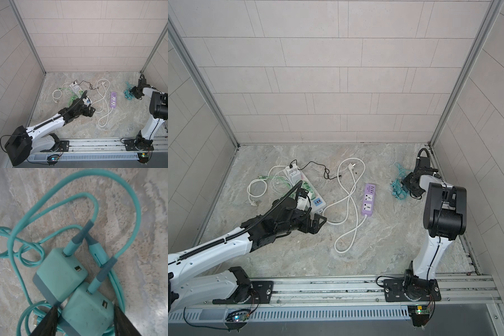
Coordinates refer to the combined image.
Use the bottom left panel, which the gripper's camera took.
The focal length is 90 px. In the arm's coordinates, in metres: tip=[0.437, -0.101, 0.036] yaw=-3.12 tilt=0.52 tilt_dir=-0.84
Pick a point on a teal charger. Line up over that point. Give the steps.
Teal charger: pixel (86, 311)
Spot straight below the gripper: (83, 312)
Offset right in the picture: about 0.007 m
Offset up in the picture: about 0.008 m
Picture right, in the arm's axes = (cos(yaw), sin(yaw)) = (cos(-3.12), sin(-3.12)) = (-1.000, -0.022)
Picture up, in the arm's axes = (-sin(yaw), cos(yaw)) = (0.022, -1.000)
Move = offset right * picture right + offset up * picture up = 0.007 * (-1.000, -0.022) + 0.008 * (0.022, -1.000) = (-0.007, -0.008) m
Goal = tip + move = (0.437, -0.101) + (-0.007, -0.008) = (0.430, -0.109) m
Distance to move = sqrt((-0.007)^2 + (-0.008)^2) = 0.011 m
Lined up already (within 0.02 m)? 0.011 < 0.02, so yes
